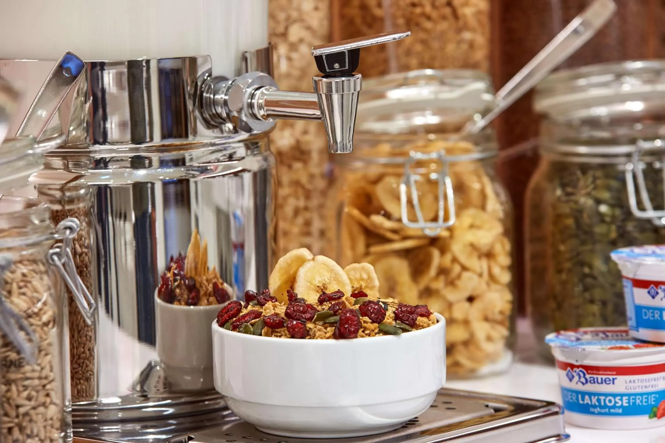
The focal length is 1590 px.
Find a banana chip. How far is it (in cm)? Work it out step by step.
Position in the image: (398, 245)
Edges: (369, 250), (429, 240)
Span in the image = √((429 - 369)² + (250 - 240)²) = 61 px
True span ≈ 4.3 cm
Distance = focal length × true span / span in the image = 1590 × 4.3 / 61 = 112.1 cm
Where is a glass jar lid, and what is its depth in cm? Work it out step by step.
Position in the image: (423, 101)
Edges: (358, 110), (493, 92)
Span in the image = √((493 - 358)² + (110 - 92)²) = 136 px
True span ≈ 9.9 cm
Distance = focal length × true span / span in the image = 1590 × 9.9 / 136 = 115.7 cm
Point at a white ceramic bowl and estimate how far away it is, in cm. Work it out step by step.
Position in the image: (330, 380)
Edges: (216, 384), (443, 378)
Span in the image = √((443 - 216)² + (384 - 378)²) = 227 px
True span ≈ 12.7 cm
Distance = focal length × true span / span in the image = 1590 × 12.7 / 227 = 89.0 cm
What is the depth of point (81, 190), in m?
0.946
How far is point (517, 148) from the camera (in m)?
1.347
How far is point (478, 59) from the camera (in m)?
1.206
